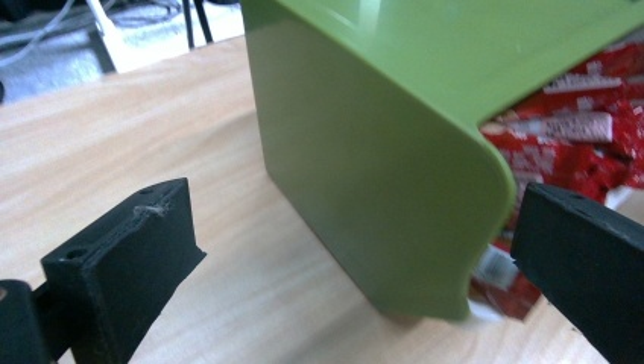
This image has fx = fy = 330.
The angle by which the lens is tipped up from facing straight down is 38°.
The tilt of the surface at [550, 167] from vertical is 37°.
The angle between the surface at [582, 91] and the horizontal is 43°.
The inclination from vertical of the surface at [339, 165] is 1°.
